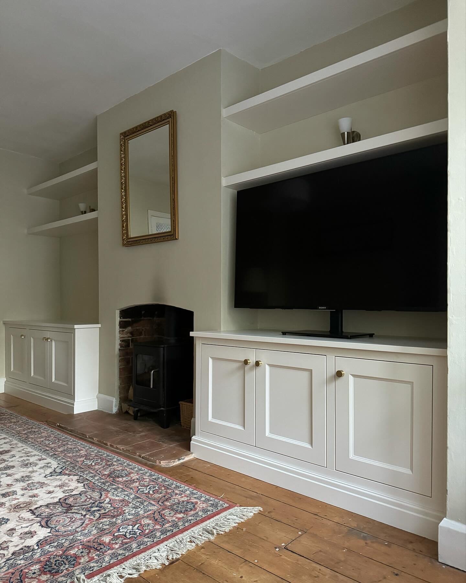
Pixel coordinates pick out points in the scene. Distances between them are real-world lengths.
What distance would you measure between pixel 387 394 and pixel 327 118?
6.29 ft

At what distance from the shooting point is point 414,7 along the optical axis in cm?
254

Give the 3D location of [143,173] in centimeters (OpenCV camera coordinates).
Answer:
(-75, -98, 370)

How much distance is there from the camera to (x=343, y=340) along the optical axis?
7.39 feet

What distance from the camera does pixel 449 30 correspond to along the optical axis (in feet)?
5.82

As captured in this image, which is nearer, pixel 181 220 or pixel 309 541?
pixel 309 541

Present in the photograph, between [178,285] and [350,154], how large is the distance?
5.28 feet

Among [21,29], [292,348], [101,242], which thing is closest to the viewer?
[292,348]

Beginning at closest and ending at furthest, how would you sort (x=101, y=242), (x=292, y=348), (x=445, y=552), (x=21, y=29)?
(x=445, y=552), (x=292, y=348), (x=21, y=29), (x=101, y=242)

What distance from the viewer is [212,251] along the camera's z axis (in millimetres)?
3146

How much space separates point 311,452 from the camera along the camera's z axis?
229 cm

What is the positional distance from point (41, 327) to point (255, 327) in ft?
7.72

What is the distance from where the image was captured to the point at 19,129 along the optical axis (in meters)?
4.51

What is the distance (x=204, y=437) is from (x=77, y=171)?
308 cm

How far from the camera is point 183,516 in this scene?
204cm

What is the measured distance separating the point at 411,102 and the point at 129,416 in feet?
10.5

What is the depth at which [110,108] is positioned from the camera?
4.05 m

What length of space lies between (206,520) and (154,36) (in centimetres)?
291

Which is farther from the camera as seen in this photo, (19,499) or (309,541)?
(19,499)

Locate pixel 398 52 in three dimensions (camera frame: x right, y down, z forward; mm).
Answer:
(845, -1220, 2273)

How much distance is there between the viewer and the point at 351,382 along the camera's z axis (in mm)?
2145

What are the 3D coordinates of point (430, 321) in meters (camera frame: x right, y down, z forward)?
(1.10, 0.17, 2.47)

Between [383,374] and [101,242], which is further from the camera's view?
[101,242]
